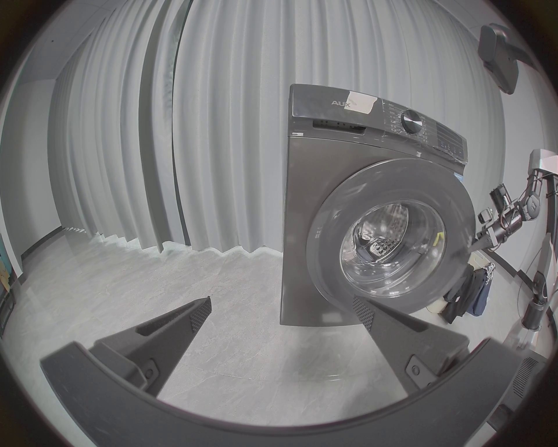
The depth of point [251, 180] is 907 mm.
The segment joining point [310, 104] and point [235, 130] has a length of 671 mm.
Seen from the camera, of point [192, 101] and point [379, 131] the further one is point [192, 101].
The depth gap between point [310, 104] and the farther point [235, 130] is 515 mm.
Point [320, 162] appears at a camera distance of 318 mm.
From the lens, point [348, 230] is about 365 mm away.
